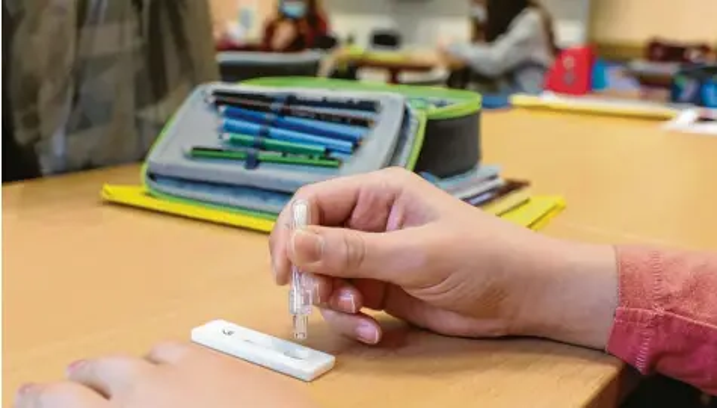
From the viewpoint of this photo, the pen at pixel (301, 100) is 95.8 centimeters away.
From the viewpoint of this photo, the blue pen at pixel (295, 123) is 94.4 centimeters away.
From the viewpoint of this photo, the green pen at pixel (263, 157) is 93.9 centimeters away.
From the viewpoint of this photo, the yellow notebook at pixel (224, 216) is 92.2 centimeters away.
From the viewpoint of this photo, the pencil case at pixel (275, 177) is 92.1 centimeters away.
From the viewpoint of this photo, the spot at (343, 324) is 74.1 centimeters away.
